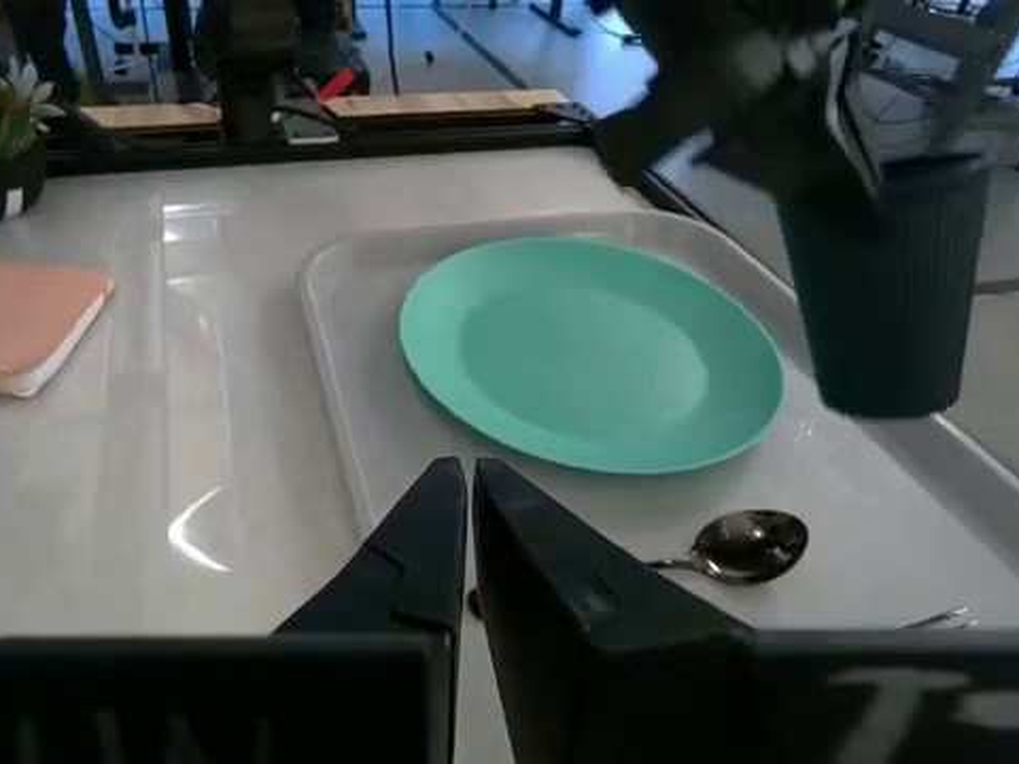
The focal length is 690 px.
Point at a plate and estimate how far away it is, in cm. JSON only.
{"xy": [578, 346], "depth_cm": 46.4}
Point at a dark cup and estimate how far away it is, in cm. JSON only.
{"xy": [884, 276], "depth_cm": 27.4}
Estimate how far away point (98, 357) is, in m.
0.440
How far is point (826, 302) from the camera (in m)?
0.293
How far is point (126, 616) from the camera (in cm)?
30.6
